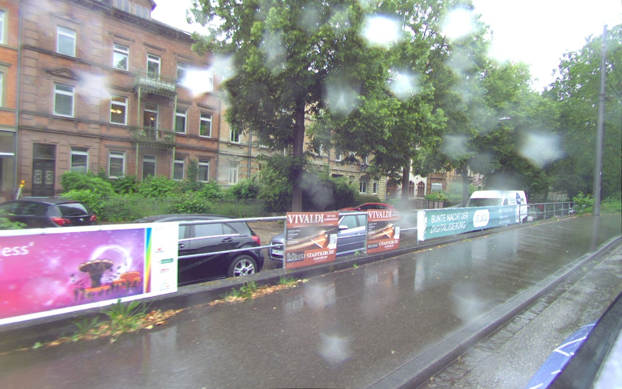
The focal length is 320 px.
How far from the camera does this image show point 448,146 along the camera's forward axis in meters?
20.7

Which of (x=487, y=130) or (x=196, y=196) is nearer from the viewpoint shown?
(x=196, y=196)

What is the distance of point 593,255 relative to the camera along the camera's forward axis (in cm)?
744

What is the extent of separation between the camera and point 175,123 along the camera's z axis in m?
25.4

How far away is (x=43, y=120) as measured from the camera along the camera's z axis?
1937 centimetres

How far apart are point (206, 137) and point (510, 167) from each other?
110ft

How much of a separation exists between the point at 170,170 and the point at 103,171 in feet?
14.6

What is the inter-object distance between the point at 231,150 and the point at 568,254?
24.5 metres

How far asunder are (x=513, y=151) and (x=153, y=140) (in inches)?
1344

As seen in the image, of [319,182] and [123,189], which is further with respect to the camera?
[319,182]

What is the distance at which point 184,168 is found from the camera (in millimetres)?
25394

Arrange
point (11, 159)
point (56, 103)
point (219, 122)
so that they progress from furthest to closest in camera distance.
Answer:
point (219, 122), point (56, 103), point (11, 159)

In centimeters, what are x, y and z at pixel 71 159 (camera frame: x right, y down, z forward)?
(-1507, -195, 2059)

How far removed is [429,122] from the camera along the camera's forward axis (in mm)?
13680

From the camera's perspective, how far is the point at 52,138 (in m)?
19.6

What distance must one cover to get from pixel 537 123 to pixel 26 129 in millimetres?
37540

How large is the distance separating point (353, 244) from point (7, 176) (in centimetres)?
2093

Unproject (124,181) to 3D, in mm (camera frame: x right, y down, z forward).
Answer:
(-12204, -580, 21569)

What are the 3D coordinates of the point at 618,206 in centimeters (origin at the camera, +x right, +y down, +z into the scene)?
(2427, 118, 2501)

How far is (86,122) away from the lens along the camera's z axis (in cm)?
2084

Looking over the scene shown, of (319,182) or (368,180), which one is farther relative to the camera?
(368,180)

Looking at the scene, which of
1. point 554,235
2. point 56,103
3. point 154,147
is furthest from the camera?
point 154,147

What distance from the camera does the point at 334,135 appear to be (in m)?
22.8
